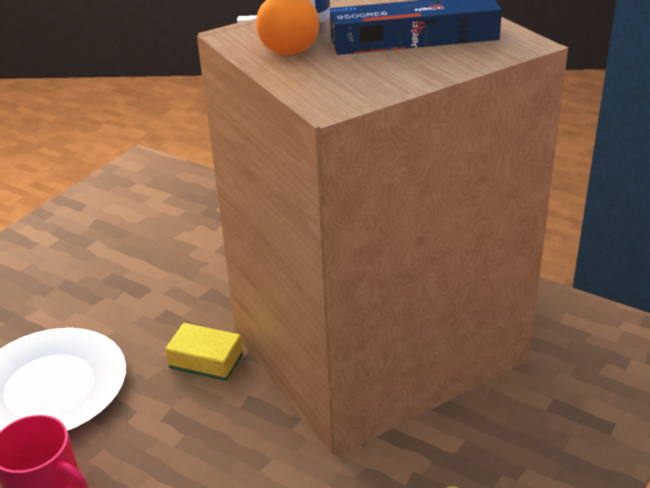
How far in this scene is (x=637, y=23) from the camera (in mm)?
2263

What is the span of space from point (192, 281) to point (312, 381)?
1.320ft

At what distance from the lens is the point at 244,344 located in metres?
1.33

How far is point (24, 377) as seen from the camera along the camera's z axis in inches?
50.80

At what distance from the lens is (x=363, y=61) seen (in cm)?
100.0

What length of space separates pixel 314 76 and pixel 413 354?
0.38 meters

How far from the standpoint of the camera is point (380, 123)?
91.6cm

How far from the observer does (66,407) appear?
1.24 meters

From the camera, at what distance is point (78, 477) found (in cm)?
106.8

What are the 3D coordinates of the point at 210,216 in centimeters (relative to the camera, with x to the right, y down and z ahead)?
(-20.4, -4.8, 161.1)

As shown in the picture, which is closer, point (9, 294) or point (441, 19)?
point (441, 19)

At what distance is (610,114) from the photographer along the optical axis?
242.9 centimetres

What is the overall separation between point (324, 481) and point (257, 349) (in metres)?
0.23

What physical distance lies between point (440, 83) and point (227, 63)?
0.25m

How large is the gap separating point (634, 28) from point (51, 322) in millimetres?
1624

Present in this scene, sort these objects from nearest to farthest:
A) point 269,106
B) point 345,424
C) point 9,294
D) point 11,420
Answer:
point 269,106 → point 345,424 → point 11,420 → point 9,294

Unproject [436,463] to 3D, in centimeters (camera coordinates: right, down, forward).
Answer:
(14.0, 27.5, 114.1)

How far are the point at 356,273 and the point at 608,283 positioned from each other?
1.89 m

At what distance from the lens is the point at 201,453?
1.17 meters

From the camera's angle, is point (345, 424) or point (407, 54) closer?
point (407, 54)

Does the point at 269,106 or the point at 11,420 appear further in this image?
the point at 11,420

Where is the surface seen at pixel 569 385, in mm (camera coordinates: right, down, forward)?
(335, 193, 1241)

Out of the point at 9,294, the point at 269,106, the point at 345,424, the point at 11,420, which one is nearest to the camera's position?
the point at 269,106
